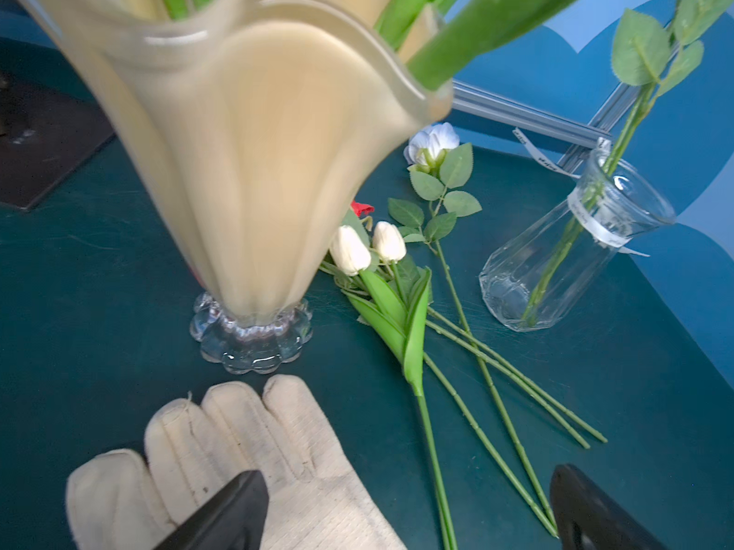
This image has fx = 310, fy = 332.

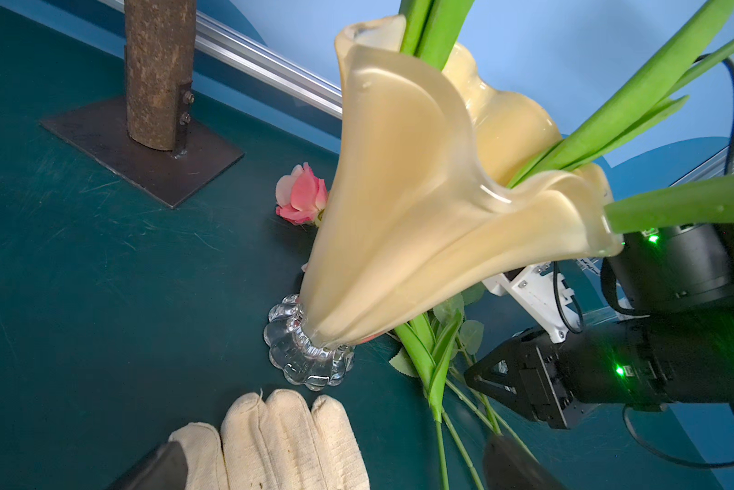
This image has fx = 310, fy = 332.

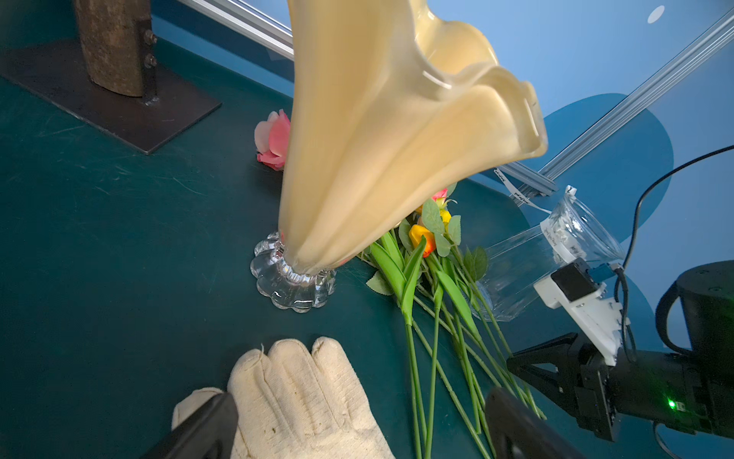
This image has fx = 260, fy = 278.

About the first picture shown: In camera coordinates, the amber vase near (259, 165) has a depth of 10 cm.
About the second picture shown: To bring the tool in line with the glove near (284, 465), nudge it left.
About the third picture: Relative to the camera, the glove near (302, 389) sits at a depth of 21 cm.
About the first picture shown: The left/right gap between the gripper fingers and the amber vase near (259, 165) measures 5 cm left.
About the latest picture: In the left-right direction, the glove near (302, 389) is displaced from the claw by 5 cm left.
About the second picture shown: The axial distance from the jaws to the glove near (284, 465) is 7 cm.
